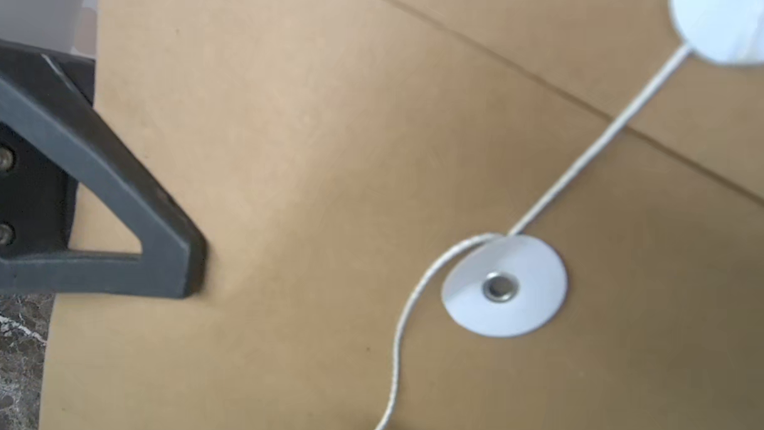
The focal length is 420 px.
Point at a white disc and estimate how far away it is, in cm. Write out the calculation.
Pixel: (507, 285)
Opposite edges: (484, 245), (527, 332)
Size in the image = √((527 - 484)² + (332 - 245)²) = 97 px
True size ≈ 2.1 cm
Distance from the camera = focal length · true size / size in the image = 420 · 2.1 / 97 = 9.1 cm
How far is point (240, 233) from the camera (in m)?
0.104
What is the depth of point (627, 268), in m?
0.081
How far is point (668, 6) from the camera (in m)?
0.065
